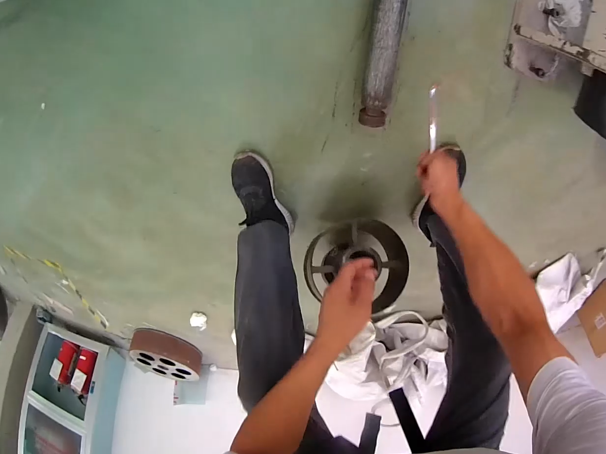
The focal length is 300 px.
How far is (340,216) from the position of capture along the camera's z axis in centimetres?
87.7

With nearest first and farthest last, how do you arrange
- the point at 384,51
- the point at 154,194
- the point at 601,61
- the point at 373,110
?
1. the point at 601,61
2. the point at 384,51
3. the point at 373,110
4. the point at 154,194

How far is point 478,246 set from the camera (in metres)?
0.382

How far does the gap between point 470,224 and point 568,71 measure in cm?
61.2

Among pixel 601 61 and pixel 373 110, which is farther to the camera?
pixel 373 110

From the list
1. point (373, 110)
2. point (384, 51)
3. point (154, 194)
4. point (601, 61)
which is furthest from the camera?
point (154, 194)

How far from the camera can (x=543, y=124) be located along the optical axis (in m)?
0.656

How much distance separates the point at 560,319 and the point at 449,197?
1990 millimetres

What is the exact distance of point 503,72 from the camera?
1.807ft

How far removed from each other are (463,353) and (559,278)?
1.276 meters

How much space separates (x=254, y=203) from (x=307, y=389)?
1.557ft

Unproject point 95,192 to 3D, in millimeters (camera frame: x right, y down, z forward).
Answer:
(-783, -93, 929)

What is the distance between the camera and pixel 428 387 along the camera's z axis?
3.950 feet

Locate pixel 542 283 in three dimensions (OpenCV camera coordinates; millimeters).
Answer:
(1207, 342, 1181)

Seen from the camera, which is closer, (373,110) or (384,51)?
(384,51)

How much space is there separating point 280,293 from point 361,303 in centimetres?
21.7

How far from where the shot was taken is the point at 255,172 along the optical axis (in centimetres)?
73.0

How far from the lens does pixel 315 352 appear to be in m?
0.378

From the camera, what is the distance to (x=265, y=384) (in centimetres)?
46.4

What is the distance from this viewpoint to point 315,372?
0.367 metres

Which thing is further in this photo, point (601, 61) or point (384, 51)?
point (384, 51)

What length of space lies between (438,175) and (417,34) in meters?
0.331

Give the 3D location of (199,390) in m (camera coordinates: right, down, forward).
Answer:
(-0.729, 1.097, 1.725)
